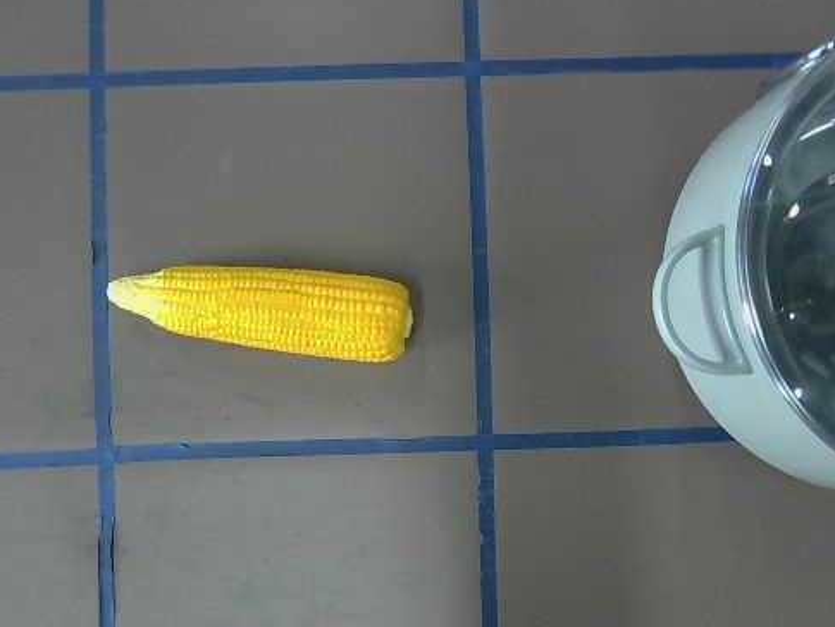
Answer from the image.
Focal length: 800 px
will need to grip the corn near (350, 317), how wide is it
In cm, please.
4.6 cm

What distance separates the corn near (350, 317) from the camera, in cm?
45.6 cm

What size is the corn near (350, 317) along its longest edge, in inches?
7.2 in

